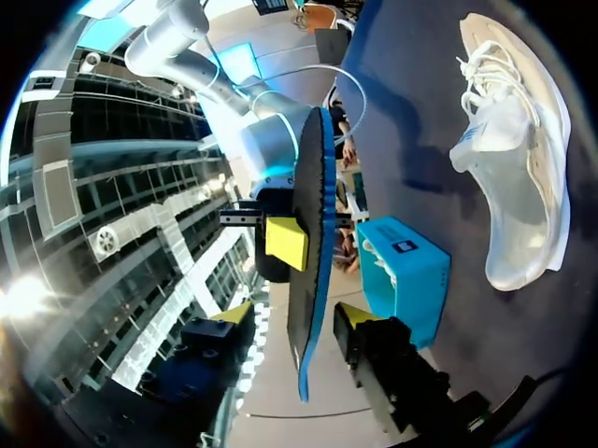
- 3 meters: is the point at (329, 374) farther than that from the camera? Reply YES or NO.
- NO
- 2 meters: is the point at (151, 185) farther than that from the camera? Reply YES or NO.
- YES
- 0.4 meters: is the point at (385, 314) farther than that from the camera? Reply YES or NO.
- YES
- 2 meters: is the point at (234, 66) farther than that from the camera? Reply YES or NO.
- NO
